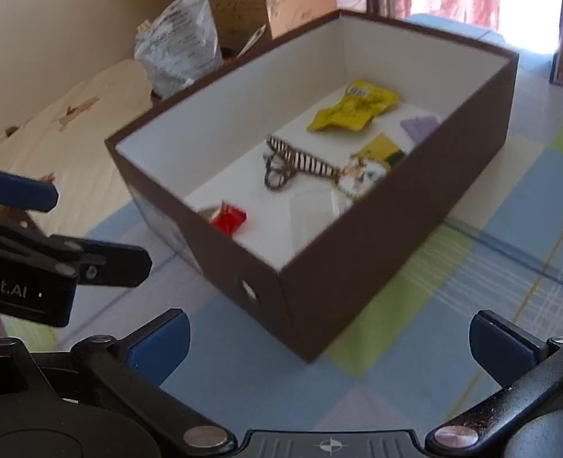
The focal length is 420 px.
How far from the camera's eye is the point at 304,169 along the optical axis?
18.13 inches

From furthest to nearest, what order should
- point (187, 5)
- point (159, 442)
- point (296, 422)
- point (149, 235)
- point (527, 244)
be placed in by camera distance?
point (187, 5) > point (149, 235) > point (527, 244) > point (296, 422) > point (159, 442)

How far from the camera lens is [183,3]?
1.070 m

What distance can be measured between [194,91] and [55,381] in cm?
37.7

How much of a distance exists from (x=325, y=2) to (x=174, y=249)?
111.6 cm

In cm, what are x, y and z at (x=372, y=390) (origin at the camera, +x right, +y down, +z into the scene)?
(6.2, 11.4, 28.4)

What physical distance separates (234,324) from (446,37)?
37.1cm

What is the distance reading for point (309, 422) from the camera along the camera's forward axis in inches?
10.84

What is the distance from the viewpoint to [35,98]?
55.97 inches

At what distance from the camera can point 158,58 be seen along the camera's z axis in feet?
3.685

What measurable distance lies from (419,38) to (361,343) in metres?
0.348

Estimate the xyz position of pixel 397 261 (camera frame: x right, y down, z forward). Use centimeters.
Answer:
(9.4, 2.7, 34.1)

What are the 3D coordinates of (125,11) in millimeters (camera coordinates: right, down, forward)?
(-641, -849, 1473)

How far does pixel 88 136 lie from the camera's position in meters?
1.206

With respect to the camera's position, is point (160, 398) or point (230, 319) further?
point (230, 319)

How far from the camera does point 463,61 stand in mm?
422

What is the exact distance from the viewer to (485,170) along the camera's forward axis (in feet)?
1.351

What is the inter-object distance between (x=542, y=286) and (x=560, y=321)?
3.7 cm

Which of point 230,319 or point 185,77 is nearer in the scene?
point 230,319

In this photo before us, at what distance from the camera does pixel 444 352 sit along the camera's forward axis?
29.2 cm

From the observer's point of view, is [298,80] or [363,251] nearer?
[363,251]

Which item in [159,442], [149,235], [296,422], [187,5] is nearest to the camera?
[159,442]

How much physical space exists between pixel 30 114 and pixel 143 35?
70.8 cm
